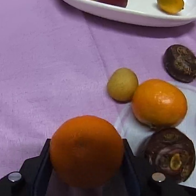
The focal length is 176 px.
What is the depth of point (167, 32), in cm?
20.2
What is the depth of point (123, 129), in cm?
13.4
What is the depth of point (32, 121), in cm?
13.5
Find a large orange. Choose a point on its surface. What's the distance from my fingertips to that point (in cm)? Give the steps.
Where the fingertips would meet: pixel (85, 146), depth: about 13.1 cm
Large orange: pixel (86, 151), depth: about 9.1 cm
Forward = object depth - fingertip depth = 9.1 - 13.1 = -4.0 cm
Right of the fingertips: about 0.1 cm
Down from the fingertips: about -0.8 cm
Straight-line distance = sqrt(forward^2 + right^2 + down^2) = sqrt((-4.0)^2 + 0.1^2 + (-0.8)^2) = 4.1 cm
